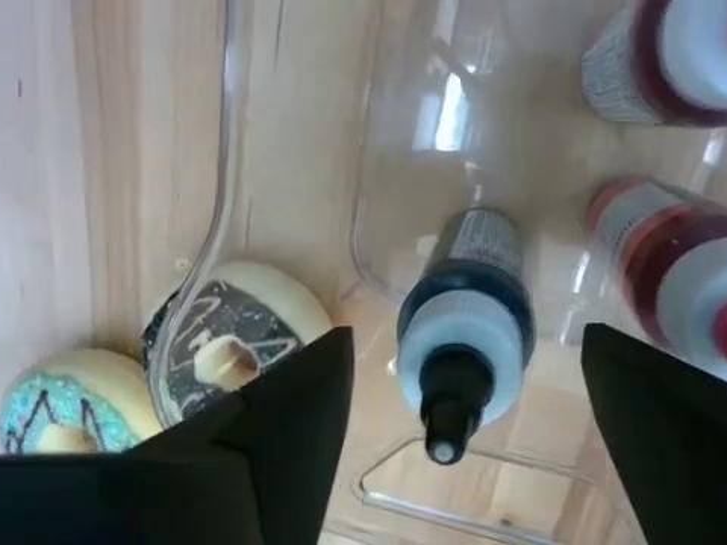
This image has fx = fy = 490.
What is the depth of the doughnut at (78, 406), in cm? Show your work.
Actual span: about 6.5 cm
Edge pixels: (3, 402), (150, 400)
Span in the image = sqrt((150 - 3)^2 + (402 - 400)^2) = 147 px
Depth = focal length * actual span / span in the image = 490 * 6.5 / 147 = 21.7 cm
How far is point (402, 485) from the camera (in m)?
0.234
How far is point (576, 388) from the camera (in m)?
0.208
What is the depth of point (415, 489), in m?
0.234
